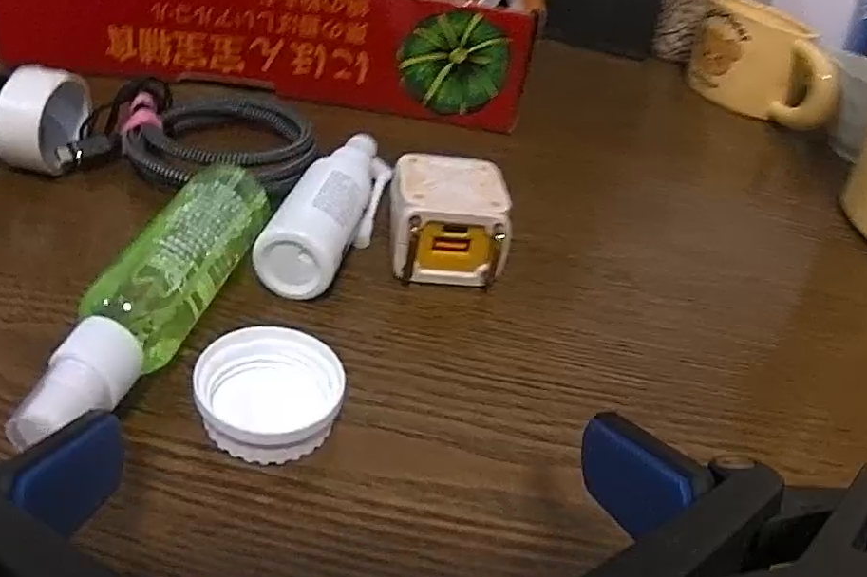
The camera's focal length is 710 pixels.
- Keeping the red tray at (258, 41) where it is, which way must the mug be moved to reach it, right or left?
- left
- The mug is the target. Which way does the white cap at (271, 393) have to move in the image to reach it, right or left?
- right
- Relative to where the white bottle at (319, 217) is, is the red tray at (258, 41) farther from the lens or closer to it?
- farther
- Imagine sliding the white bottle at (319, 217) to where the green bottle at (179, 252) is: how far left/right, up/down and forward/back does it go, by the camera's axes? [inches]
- left: 1.7 inches, down: 0.5 inches, back: 1.0 inches
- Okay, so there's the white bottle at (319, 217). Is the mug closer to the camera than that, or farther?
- farther
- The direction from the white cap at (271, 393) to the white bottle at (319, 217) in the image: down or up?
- up
